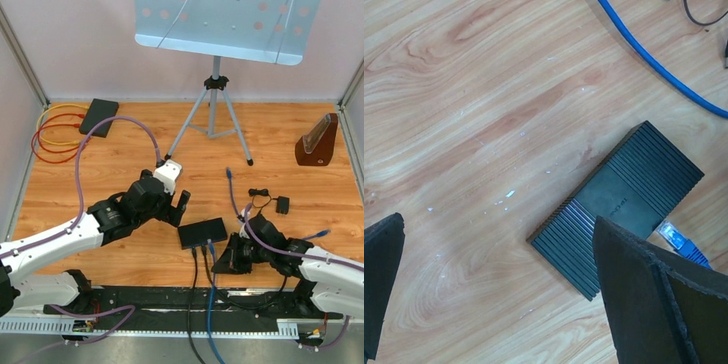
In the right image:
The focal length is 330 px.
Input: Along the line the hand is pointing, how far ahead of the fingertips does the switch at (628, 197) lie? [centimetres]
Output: approx. 7.6 cm
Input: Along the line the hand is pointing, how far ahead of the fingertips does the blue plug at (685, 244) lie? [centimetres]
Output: approx. 5.2 cm
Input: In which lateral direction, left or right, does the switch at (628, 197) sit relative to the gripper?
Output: right
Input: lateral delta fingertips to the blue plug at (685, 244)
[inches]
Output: right by 6.1 in
